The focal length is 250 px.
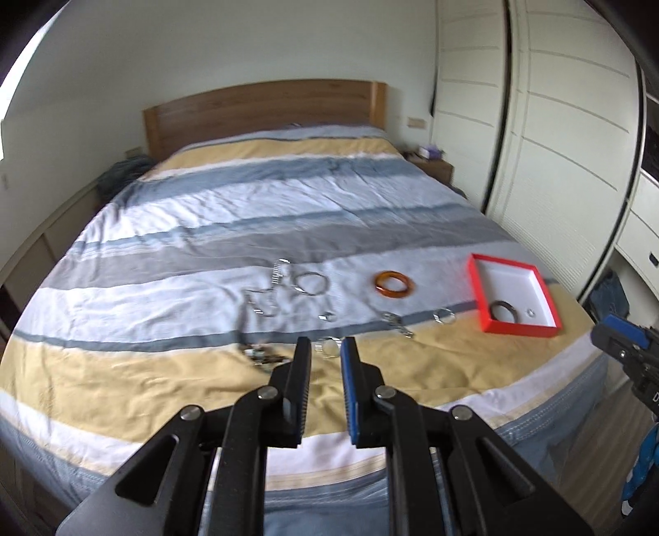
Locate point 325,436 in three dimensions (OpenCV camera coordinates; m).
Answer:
(-0.001, 0.203, 0.278)

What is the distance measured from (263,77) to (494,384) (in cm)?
200.6

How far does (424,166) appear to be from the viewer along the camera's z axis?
1.650 m

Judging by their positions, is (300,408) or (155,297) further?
(155,297)

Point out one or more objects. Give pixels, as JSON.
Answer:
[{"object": "red box", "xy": [486, 297]}, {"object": "dark bangle", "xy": [503, 310]}, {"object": "silver bangle", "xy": [313, 283]}, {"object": "amber bangle", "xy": [394, 283]}]

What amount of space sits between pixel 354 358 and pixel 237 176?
1.134 metres

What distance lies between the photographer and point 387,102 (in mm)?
1623

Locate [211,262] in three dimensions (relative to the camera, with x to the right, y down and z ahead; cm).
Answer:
(-26.7, -3.5, 54.9)

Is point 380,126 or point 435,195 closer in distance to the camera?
point 435,195

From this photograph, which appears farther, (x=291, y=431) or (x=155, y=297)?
(x=155, y=297)

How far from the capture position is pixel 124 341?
0.363 metres

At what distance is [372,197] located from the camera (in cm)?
84.1

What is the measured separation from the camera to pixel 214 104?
4.443 ft

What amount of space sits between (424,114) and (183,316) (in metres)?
2.256

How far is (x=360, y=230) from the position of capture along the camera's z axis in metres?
0.658

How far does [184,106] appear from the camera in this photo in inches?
51.05

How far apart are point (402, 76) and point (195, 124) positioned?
1636mm

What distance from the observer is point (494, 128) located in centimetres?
114.2
